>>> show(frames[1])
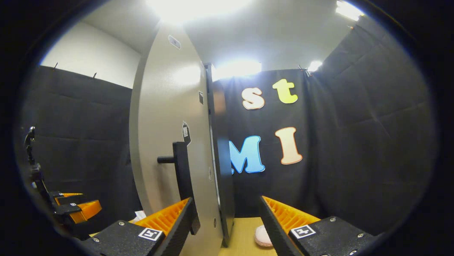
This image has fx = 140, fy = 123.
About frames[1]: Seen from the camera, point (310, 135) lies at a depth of 892 mm.
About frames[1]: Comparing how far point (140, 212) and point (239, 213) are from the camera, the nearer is point (140, 212).
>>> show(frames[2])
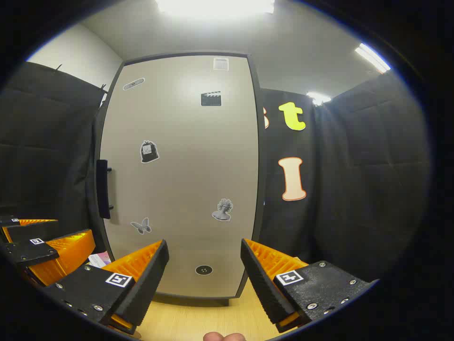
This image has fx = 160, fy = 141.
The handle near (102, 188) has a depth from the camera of 238 mm.
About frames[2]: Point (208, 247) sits 283 mm from the camera.
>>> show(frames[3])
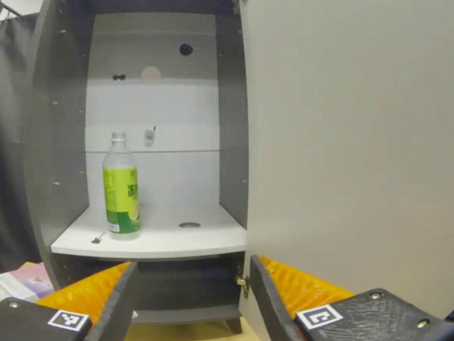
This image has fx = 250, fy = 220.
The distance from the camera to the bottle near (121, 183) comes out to 412 mm.
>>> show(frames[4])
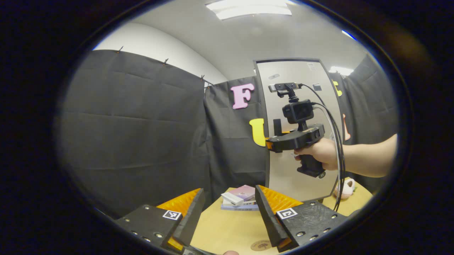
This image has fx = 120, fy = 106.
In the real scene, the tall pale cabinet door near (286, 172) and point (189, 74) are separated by 1522 mm, point to point.
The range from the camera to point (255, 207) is 529 mm.
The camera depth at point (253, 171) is 1053 mm.
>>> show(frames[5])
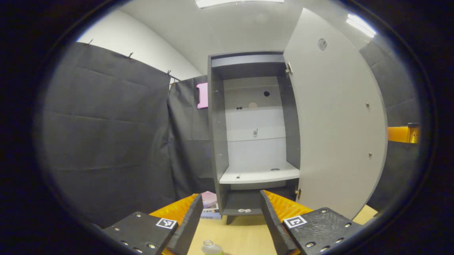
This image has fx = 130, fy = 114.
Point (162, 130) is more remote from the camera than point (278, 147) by 450 mm.
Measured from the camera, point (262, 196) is 134 mm away.
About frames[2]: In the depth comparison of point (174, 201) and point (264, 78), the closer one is point (174, 201).
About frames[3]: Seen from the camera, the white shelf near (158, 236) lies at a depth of 480 mm.
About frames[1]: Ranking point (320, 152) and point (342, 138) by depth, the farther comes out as point (320, 152).
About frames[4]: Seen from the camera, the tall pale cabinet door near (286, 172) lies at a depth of 459 mm.
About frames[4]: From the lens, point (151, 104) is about 807 mm away.
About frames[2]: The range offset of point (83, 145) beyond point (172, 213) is 411 mm.
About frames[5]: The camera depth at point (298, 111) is 484 mm.
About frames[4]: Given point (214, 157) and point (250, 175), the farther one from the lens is point (214, 157).
